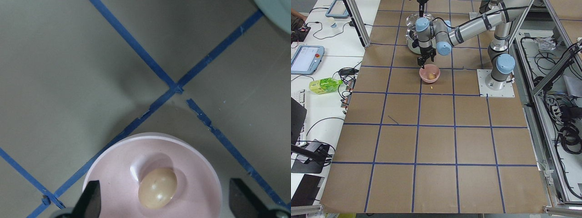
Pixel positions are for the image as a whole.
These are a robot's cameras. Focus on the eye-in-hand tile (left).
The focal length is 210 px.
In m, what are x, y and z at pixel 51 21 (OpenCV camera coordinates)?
(-0.105, -0.095, 0.228)

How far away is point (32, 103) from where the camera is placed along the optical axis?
24.8cm

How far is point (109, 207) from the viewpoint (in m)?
0.24

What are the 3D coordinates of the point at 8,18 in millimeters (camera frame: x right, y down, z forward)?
(-151, -97, 226)

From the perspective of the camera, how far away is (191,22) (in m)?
0.23

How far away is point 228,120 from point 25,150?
25.3 cm

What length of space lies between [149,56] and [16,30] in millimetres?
149

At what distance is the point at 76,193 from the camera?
0.28 meters

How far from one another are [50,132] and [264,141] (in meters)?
0.26

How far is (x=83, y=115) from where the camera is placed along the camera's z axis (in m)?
0.25

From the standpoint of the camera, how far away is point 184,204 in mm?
244

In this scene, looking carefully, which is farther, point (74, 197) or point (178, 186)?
point (74, 197)

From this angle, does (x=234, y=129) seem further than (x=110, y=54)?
Yes

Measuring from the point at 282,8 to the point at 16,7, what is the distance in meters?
0.29

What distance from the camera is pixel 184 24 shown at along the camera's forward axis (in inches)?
9.01

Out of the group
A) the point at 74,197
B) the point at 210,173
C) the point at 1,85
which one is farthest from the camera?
the point at 74,197

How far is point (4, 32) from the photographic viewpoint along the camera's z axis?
23.0 cm

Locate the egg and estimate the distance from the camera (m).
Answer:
(158, 188), 0.230 m
